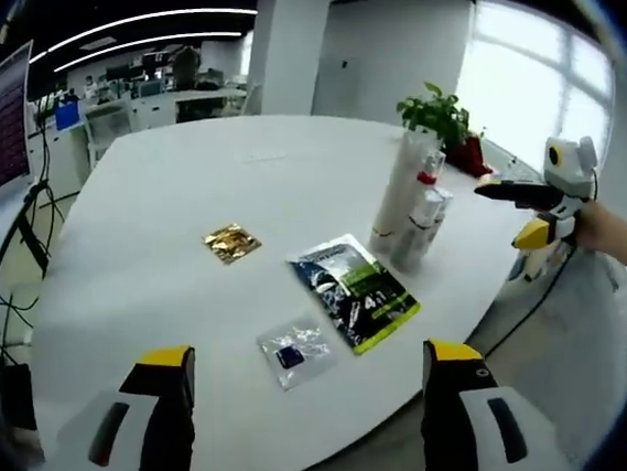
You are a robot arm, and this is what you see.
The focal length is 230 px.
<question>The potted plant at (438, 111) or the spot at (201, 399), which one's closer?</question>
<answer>The spot at (201, 399)</answer>
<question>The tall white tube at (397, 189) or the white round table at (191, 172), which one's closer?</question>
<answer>The tall white tube</answer>
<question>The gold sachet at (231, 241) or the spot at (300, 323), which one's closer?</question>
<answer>The spot at (300, 323)</answer>
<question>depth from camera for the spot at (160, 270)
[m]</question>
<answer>Roughly 0.260 metres</answer>
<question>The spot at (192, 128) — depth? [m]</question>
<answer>Roughly 0.792 metres</answer>
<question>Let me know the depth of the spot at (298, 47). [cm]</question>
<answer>Roughly 222.8 centimetres</answer>
